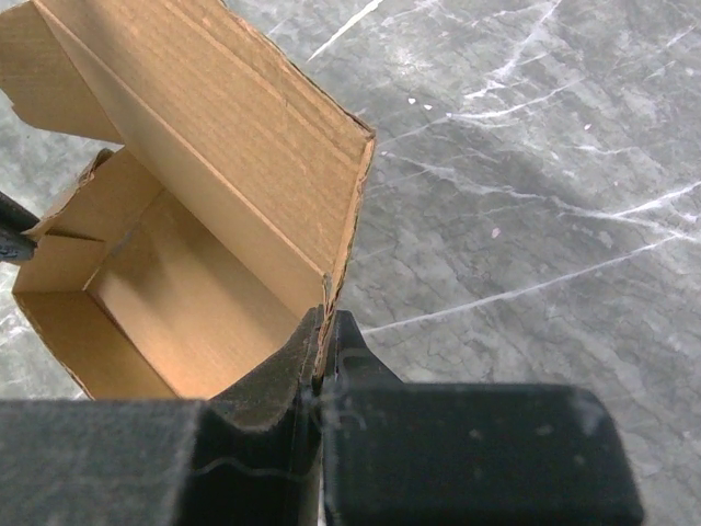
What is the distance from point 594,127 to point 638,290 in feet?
0.293

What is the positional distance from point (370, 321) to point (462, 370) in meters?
0.056

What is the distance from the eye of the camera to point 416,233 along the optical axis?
267 millimetres

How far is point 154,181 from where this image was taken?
29.1cm

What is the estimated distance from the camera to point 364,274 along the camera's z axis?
0.887ft

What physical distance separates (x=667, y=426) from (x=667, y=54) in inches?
7.56

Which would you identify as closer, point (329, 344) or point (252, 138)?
point (329, 344)

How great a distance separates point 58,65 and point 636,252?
28.8cm

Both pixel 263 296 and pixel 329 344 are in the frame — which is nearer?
pixel 329 344

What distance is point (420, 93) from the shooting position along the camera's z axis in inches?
11.08

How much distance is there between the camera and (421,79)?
0.928 ft

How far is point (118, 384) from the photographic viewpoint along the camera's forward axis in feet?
0.865

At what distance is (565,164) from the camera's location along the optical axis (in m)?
0.254

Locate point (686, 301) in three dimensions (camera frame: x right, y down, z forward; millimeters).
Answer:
(163, 19, 229)

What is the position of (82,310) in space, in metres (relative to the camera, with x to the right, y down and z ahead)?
(-0.166, 0.029, 0.292)

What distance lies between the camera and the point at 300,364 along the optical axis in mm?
96

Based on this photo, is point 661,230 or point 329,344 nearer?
point 329,344

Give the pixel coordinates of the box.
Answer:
(207, 143)
